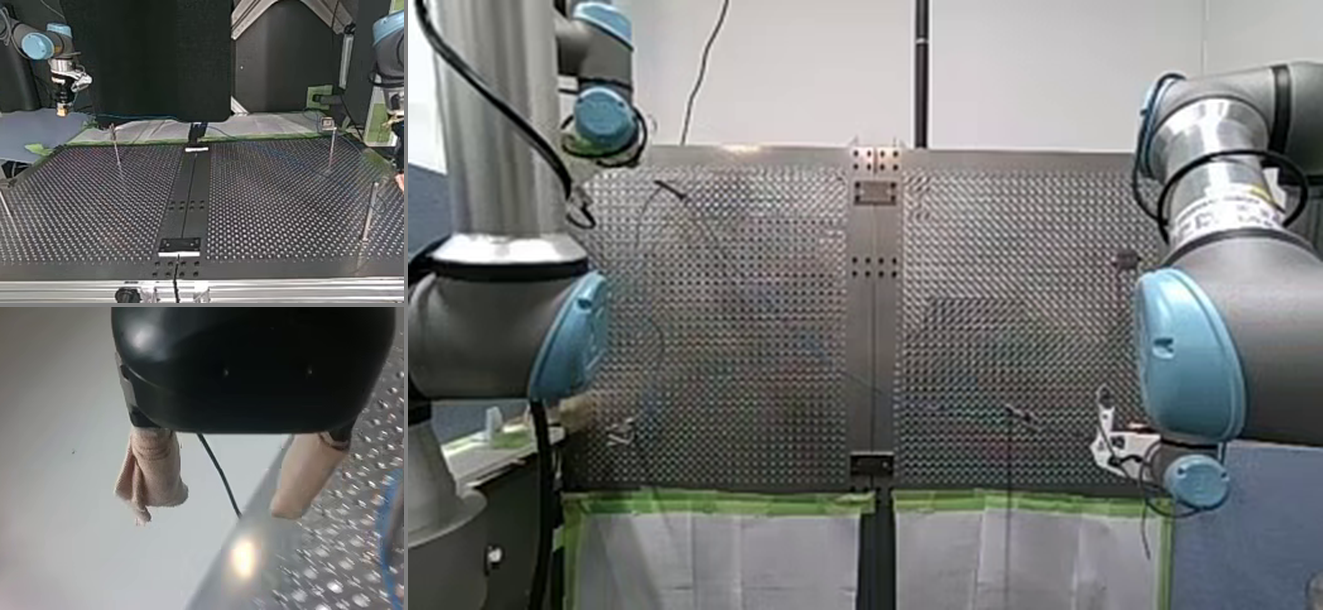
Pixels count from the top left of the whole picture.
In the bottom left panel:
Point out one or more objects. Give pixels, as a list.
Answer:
- thin black wire (224, 478)

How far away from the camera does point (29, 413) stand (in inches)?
60.12

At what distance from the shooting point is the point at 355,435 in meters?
0.349

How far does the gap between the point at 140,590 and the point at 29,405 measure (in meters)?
0.909

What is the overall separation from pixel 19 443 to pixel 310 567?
1395mm

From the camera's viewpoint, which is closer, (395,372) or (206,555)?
(395,372)

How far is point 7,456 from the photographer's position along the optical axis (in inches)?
56.74

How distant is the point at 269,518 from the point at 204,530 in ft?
2.570

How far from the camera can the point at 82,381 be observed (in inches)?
60.58

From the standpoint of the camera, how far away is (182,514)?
1138 millimetres

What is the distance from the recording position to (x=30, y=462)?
54.95 inches

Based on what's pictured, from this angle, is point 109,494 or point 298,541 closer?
point 298,541

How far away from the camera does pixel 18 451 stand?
1.440 meters

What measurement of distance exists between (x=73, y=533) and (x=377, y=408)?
105.8 centimetres

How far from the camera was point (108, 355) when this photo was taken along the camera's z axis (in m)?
1.581

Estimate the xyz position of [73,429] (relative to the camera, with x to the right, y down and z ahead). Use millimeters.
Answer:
(-470, -108, 1425)

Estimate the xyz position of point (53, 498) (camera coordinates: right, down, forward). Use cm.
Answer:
(-49.5, 13.3, 129.4)

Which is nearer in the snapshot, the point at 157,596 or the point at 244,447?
the point at 157,596
